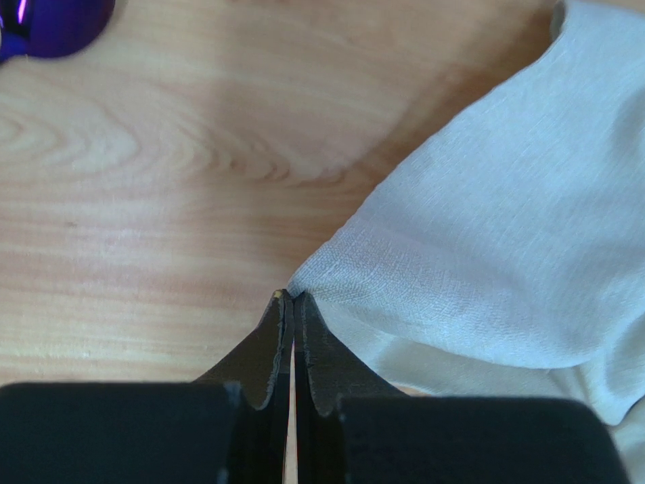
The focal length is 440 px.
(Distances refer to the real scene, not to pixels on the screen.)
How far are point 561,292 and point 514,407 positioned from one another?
266 millimetres

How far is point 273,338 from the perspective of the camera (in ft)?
0.33

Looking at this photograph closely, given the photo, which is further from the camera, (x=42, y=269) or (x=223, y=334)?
(x=223, y=334)

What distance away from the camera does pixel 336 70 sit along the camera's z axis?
211 millimetres

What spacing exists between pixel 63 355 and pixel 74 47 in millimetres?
148

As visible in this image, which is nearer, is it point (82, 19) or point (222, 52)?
point (82, 19)

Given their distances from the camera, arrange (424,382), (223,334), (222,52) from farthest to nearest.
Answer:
1. (424,382)
2. (223,334)
3. (222,52)

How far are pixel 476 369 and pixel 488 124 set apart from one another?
5.55 inches

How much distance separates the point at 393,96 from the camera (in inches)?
8.75

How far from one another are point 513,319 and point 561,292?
2.09 inches

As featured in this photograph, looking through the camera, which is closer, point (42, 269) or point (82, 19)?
point (82, 19)

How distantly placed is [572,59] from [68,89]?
0.24 meters

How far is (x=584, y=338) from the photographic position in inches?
10.49

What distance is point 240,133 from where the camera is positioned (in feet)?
0.68

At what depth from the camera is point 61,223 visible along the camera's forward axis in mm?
197

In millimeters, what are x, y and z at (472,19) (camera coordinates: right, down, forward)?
(74, -110, 222)

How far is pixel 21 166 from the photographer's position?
7.32 inches

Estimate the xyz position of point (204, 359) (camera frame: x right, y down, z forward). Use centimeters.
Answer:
(-6.6, 6.5, 23.9)

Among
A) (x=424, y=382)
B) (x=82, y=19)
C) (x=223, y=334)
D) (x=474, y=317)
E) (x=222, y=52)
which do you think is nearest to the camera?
(x=82, y=19)

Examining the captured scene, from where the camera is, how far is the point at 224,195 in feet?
0.70

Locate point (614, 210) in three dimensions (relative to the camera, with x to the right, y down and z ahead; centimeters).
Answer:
(17.4, -1.9, 27.1)

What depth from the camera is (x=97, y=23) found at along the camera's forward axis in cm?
16.7

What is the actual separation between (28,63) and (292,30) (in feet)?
0.37
